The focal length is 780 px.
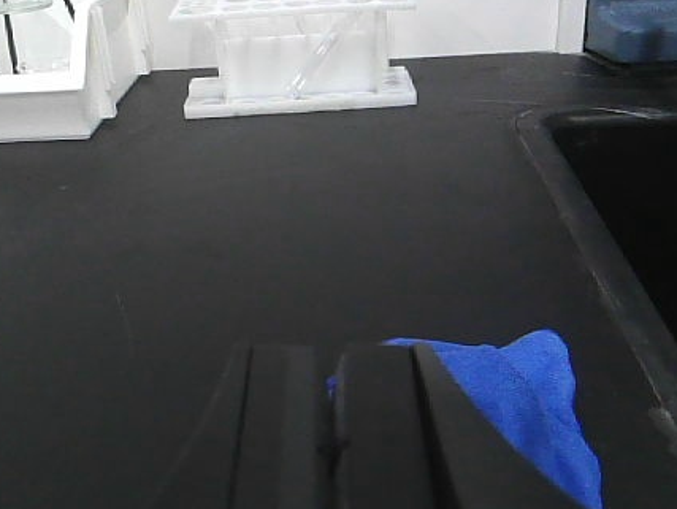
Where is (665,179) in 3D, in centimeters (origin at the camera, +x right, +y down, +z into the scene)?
(28.1, -6.5, 68.1)

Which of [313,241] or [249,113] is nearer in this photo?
[313,241]

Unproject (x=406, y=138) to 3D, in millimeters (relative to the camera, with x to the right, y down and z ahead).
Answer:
(56, -96, 645)

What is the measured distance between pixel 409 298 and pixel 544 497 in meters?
0.362

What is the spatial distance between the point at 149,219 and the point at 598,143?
14.98 inches

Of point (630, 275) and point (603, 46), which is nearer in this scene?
point (630, 275)

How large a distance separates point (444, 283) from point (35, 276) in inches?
9.83

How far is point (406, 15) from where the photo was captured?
827mm

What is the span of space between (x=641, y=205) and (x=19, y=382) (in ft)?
1.725

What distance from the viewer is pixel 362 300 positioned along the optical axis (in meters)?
0.443

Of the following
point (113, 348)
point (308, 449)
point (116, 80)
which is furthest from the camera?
point (116, 80)

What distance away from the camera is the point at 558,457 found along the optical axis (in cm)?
29.5

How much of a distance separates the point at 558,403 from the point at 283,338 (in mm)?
150

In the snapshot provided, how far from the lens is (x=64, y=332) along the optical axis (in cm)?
43.3

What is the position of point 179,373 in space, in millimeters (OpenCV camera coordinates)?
(-79, 59, 397)

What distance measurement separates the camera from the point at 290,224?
52.6cm

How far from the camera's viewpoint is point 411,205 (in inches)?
21.31

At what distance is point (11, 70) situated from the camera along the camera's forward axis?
0.717 m

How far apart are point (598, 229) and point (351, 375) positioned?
0.429 m

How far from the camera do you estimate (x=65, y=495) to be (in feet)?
1.088

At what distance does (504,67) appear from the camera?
797mm

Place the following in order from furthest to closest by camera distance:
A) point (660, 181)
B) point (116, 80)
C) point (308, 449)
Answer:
point (116, 80), point (660, 181), point (308, 449)

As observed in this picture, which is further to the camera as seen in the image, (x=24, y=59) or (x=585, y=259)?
(x=24, y=59)
